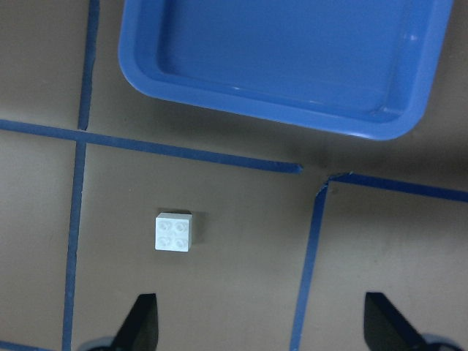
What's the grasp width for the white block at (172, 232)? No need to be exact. 4 centimetres.
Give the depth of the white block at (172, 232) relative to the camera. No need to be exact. 33 centimetres.
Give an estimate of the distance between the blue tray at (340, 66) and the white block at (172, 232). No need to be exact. 22 centimetres.
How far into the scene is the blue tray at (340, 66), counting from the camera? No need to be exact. 31 centimetres.
